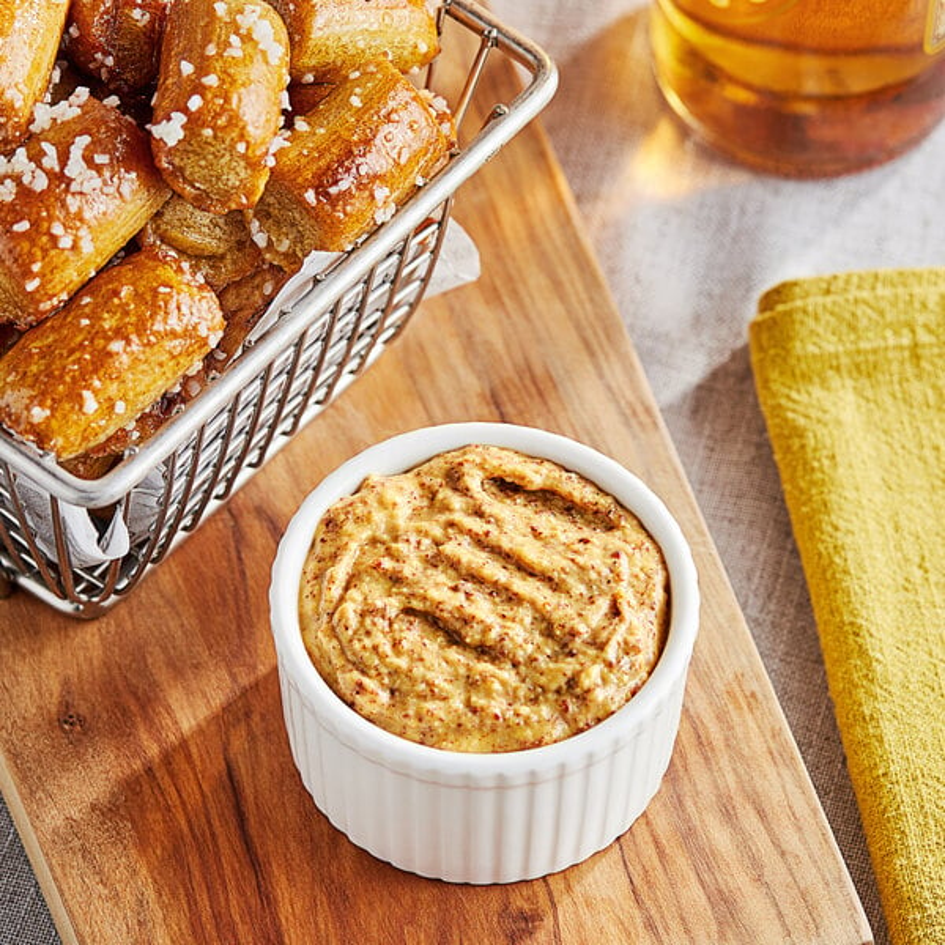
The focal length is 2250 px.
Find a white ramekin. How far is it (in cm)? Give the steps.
Position in the image: (481, 786)
Endpoints: (478, 881), (490, 424)
Size in pixels = sqrt((490 - 478)^2 + (881 - 424)^2) = 457 px
True size: about 7.6 cm
Depth = focal length * true size / size in pixels = 2250 * 7.6 / 457 = 37.4 cm
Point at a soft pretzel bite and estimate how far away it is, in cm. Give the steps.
Position in the image: (348, 164)
Endpoints: (263, 254), (421, 92)
Size in pixels = sqrt((421 - 263)^2 + (254 - 92)^2) = 226 px
True size: about 3.8 cm
Depth = focal length * true size / size in pixels = 2250 * 3.8 / 226 = 37.8 cm
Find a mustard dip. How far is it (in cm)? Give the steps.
Position in the image: (482, 600)
Endpoints: (303, 594), (668, 607)
Size in pixels = sqrt((668 - 303)^2 + (607 - 594)^2) = 365 px
True size: about 6.0 cm
Depth = focal length * true size / size in pixels = 2250 * 6.0 / 365 = 37.0 cm
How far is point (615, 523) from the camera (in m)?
0.39
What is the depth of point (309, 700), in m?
0.36
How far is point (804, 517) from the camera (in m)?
0.45
